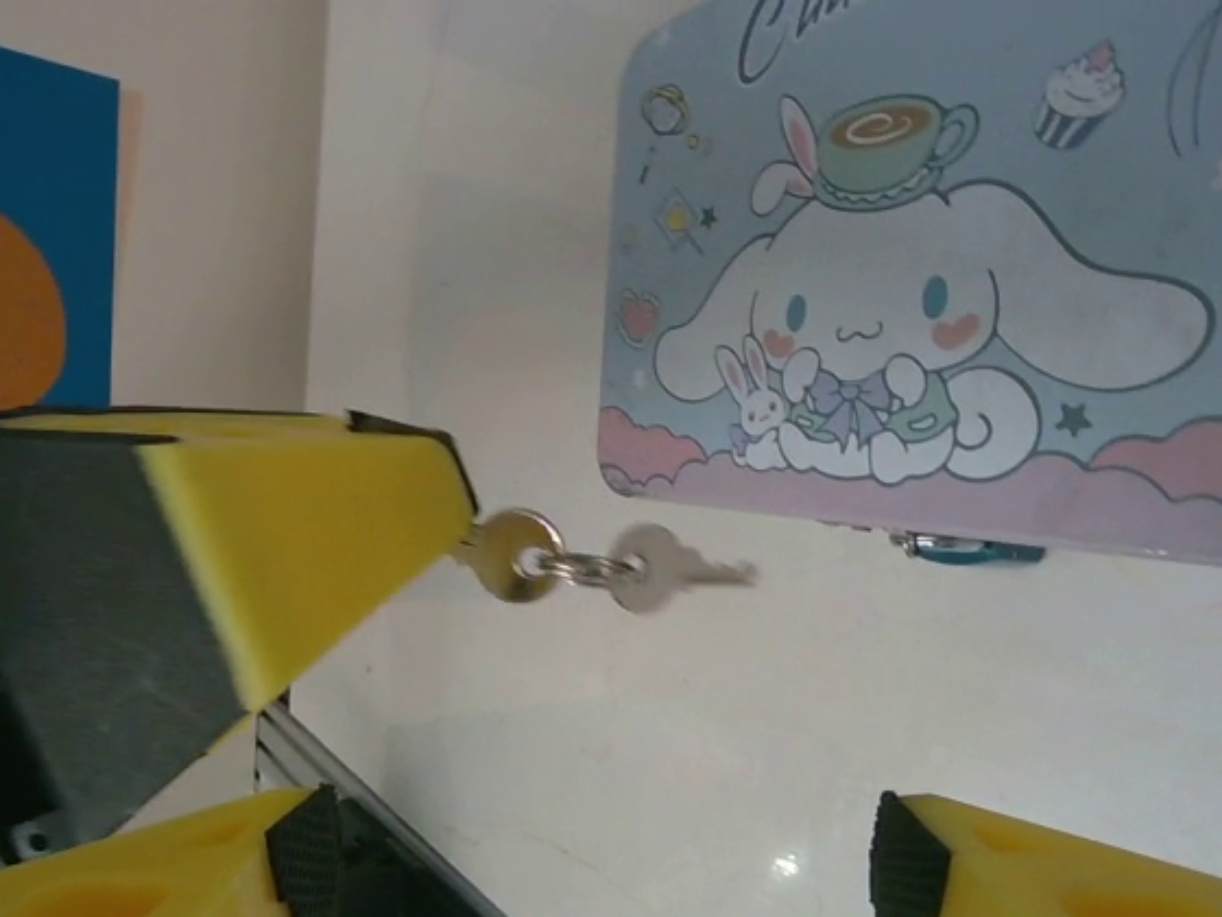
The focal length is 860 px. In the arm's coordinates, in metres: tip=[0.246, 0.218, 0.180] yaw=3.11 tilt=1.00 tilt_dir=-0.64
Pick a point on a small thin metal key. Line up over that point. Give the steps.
Small thin metal key: at (498, 555)
Where the gripper would land: (1181, 689)
Error right in the picture ≈ -0.036 m
Error up in the picture ≈ 0.030 m
Picture right, in the arm's axes = (cos(yaw), sin(yaw)) = (cos(3.11), sin(3.11)) = (-1.000, 0.032)
Picture up, in the arm's axes = (-sin(yaw), cos(yaw)) = (-0.032, -1.000)
Move = error right · picture right + error up · picture up = -0.036 · (-1.000, 0.032) + 0.030 · (-0.032, -1.000) = (0.035, -0.031) m
Goal = tip + move = (0.246, 0.218) + (0.035, -0.031) = (0.281, 0.187) m
Length of the move = √(0.035² + (-0.031)²) = 0.047 m
Lined up already (within 0.02 m)? 0.047 ≥ 0.02, so no
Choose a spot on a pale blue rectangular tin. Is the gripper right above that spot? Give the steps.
Pale blue rectangular tin: at (950, 263)
Where the gripper would land: (1181, 689)
Error right in the picture ≈ -0.014 m
Error up in the picture ≈ 0.087 m
Picture right, in the arm's axes = (cos(yaw), sin(yaw)) = (cos(3.11), sin(3.11)) = (-1.000, 0.032)
Picture up, in the arm's axes = (-sin(yaw), cos(yaw)) = (-0.032, -1.000)
Move = error right · picture right + error up · picture up = -0.014 · (-1.000, 0.032) + 0.087 · (-0.032, -1.000) = (0.011, -0.087) m
Goal = tip + move = (0.246, 0.218) + (0.011, -0.087) = (0.257, 0.131) m
Length of the move = √(0.011² + (-0.087)²) = 0.088 m
Lined up (within 0.02 m)? 0.088 ≥ 0.02, so no
